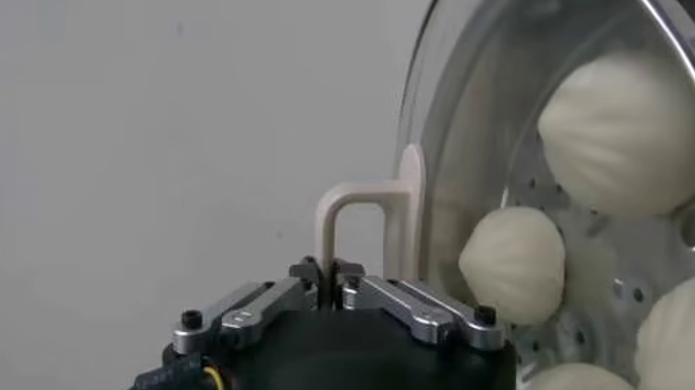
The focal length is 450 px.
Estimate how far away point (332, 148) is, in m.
0.511
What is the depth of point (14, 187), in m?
0.493
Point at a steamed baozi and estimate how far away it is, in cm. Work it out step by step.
Position in the image: (514, 254)
Edges: (511, 207), (511, 322)
Apparent span = 322 - 207 = 115 px
Physical span ≈ 7.3 cm
Distance from the camera = focal length * physical span / apparent span = 450 * 7.3 / 115 = 28.6 cm
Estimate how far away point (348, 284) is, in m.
0.213
